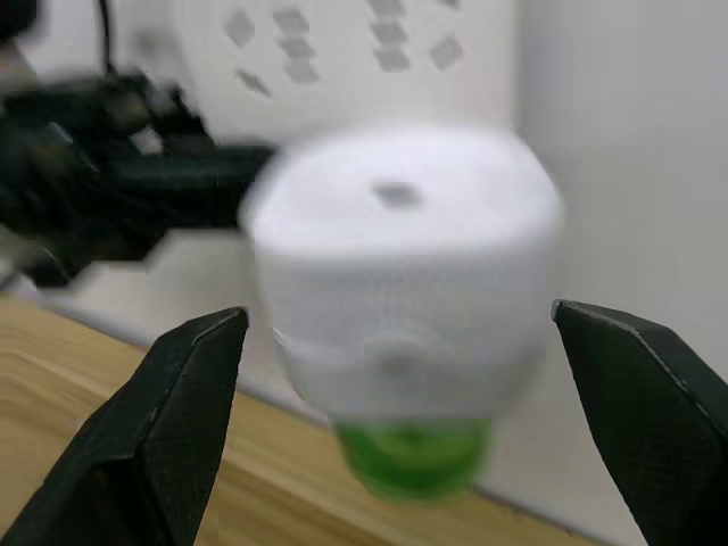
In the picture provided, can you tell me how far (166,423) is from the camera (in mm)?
63

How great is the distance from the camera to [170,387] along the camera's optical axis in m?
0.066

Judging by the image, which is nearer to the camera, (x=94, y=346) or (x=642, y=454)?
(x=642, y=454)

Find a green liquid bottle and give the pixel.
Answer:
[416, 460]

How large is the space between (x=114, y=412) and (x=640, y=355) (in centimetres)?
8.1

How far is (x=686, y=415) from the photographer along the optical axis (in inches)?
2.46

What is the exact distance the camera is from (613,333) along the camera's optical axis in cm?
7.9

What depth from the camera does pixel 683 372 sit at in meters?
0.066

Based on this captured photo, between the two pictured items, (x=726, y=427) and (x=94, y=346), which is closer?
(x=726, y=427)

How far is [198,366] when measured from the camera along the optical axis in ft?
0.246

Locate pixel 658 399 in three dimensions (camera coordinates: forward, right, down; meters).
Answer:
(0.068, 0.045, 0.020)

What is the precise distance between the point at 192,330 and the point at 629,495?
8.2cm

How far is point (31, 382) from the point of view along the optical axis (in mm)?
420

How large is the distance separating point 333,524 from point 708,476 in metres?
0.289

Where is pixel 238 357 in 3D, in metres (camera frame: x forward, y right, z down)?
(0.097, -0.027, 0.019)

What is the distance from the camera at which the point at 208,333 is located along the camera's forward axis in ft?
0.267
